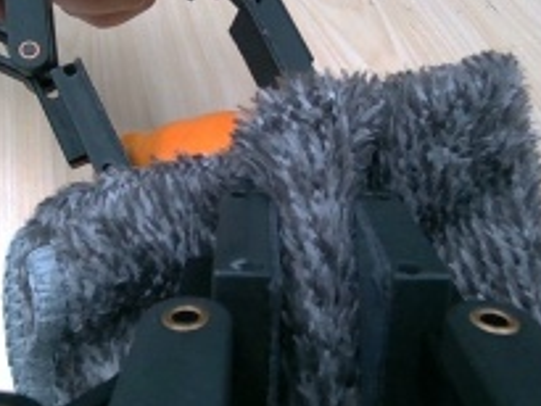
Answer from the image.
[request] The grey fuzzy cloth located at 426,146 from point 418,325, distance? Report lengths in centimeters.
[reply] 3.1
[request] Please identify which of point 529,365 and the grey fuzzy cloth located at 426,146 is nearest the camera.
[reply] point 529,365
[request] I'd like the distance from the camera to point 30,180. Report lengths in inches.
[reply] 10.5
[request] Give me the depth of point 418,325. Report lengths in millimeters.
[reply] 73
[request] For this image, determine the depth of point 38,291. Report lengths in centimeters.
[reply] 8.3
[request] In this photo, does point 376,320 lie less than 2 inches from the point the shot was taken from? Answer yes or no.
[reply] No
